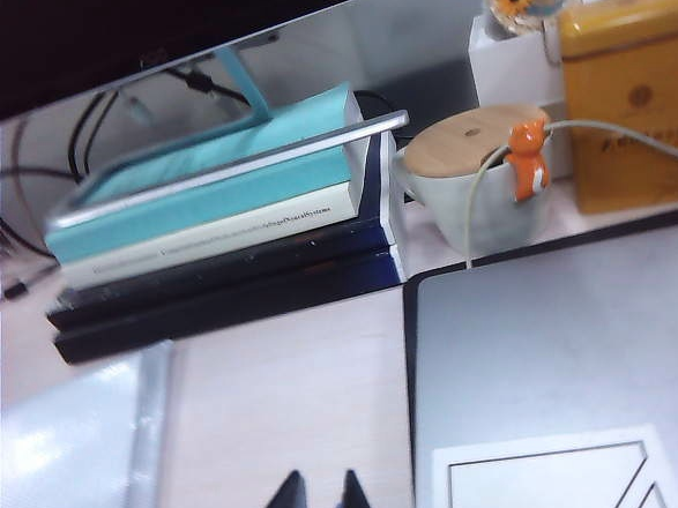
Prompt: Does a push to the left in the image carry the lidded mug located at (445,203) away from or toward the grey laptop located at (554,345)?
Response: Away from

Prompt: After spinning the image a full circle, would the grey laptop located at (554,345) lie left or right of centre?
Response: Right

